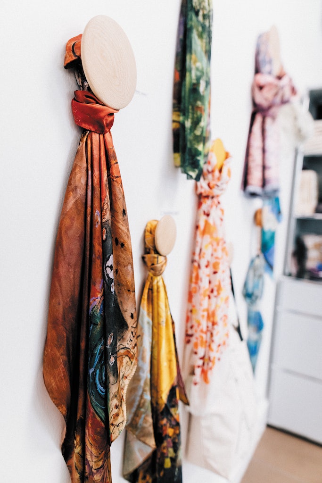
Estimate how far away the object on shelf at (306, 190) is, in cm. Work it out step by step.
Edges: (307, 169), (305, 217)
Real size ≈ 27.9 cm
Size in the image = √((307 − 305)² + (217 − 169)²) = 48 px
Focal length ≈ 350 px
Depth = focal length × real size ÷ size in the image = 350 × 27.9 ÷ 48 = 203.4 cm
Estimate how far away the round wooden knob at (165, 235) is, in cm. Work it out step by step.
Edges: (165, 215), (165, 256)
Real size ≈ 10.7 cm
Size in the image = 256 − 215 = 41 px
Depth = focal length × real size ÷ size in the image = 350 × 10.7 ÷ 41 = 91.3 cm
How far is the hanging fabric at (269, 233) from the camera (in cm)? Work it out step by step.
Edges: (275, 195), (271, 272)
Real size ≈ 38.0 cm
Size in the image = √((275 − 271)² + (272 − 195)²) = 77 px
Depth = focal length × real size ÷ size in the image = 350 × 38.0 ÷ 77 = 172.7 cm
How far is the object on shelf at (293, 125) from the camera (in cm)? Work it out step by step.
Edges: (295, 96), (295, 147)
Real size ≈ 25.0 cm
Size in the image = 147 − 96 = 51 px
Depth = focal length × real size ÷ size in the image = 350 × 25.0 ÷ 51 = 171.6 cm
